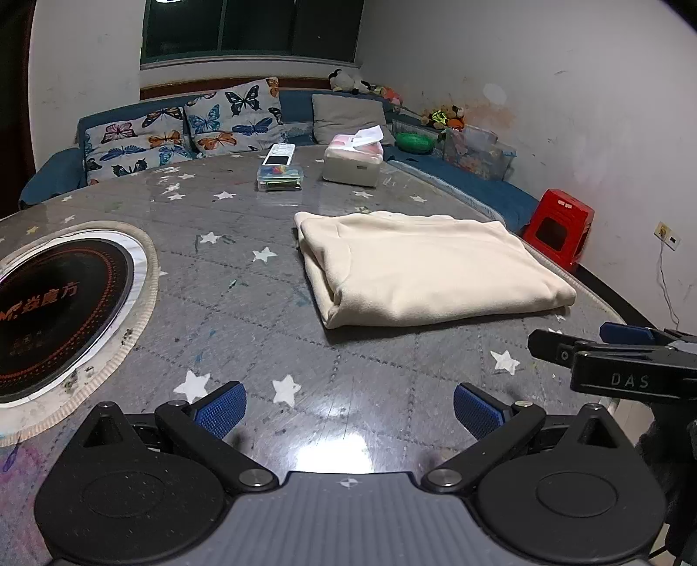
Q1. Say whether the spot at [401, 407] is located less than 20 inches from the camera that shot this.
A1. yes

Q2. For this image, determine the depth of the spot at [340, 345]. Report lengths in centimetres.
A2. 22.6 centimetres.

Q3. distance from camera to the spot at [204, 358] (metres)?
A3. Close to 0.197 metres.

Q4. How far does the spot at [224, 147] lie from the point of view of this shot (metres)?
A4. 1.607 metres, roughly.

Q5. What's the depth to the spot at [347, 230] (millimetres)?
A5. 304 millimetres.

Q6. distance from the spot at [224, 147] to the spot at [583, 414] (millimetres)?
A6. About 1966 millimetres apart.

